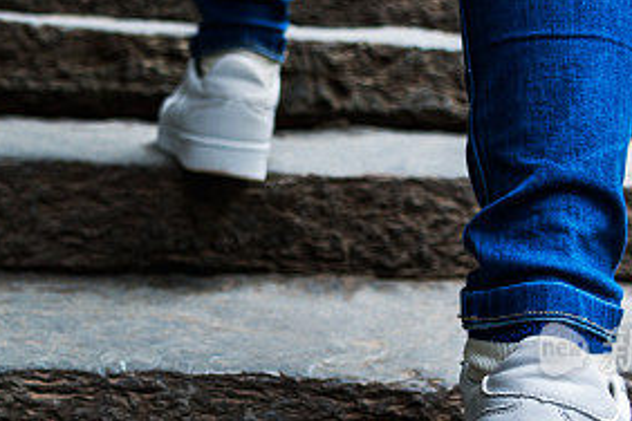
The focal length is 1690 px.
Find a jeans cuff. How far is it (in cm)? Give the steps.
Pixel: (538, 307)
Edge pixels: (460, 303), (624, 314)
Span in pixels = sqrt((624 - 460)**2 + (314 - 303)**2) = 164 px
Physical span ~ 7.8 cm
Distance = focal length * physical span / span in pixels = 1690 * 7.8 / 164 = 80.4 cm
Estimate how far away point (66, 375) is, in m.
1.021
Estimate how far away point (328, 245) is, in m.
1.281
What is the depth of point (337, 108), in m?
1.535
